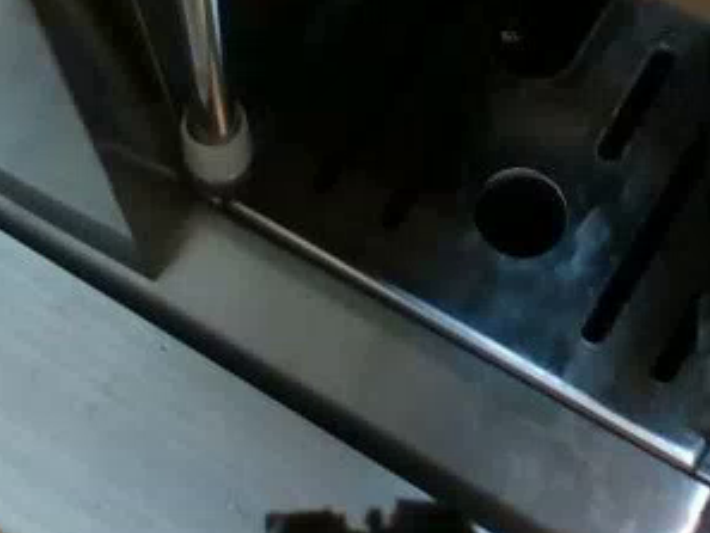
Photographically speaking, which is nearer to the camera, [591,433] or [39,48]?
[39,48]

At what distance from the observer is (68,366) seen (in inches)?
11.27

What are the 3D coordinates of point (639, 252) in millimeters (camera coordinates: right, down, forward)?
(58, -3, 295)

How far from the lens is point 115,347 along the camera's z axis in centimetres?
28.8

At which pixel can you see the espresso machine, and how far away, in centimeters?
(261, 299), 29.1 centimeters

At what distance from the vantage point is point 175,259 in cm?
29.3

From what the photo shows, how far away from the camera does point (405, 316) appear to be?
289 mm

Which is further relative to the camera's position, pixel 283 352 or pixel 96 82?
pixel 283 352

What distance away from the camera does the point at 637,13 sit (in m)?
0.312

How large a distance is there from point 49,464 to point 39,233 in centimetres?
4.9

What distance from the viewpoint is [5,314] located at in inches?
11.37

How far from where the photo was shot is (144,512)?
0.277 metres

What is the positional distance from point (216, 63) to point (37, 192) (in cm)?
7.4

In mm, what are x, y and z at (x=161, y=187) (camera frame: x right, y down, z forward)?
(-36, -15, 272)

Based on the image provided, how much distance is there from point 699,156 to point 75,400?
0.449ft

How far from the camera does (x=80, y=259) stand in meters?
0.297

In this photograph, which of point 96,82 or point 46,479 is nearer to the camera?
point 96,82

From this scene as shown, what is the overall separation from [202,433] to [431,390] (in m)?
0.046
